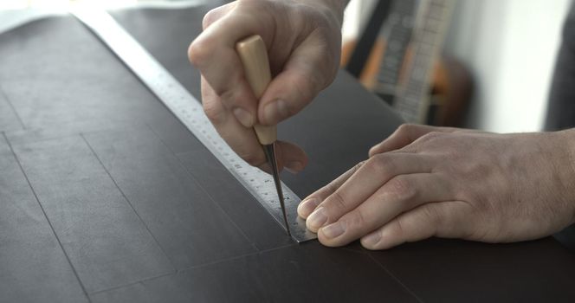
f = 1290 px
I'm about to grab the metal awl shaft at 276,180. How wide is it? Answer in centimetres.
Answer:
0.4 centimeters
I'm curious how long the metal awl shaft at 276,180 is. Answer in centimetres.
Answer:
6.0 centimeters
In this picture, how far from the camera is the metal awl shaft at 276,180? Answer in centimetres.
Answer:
84.9 centimeters
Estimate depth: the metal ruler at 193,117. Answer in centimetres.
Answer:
103.7 centimeters
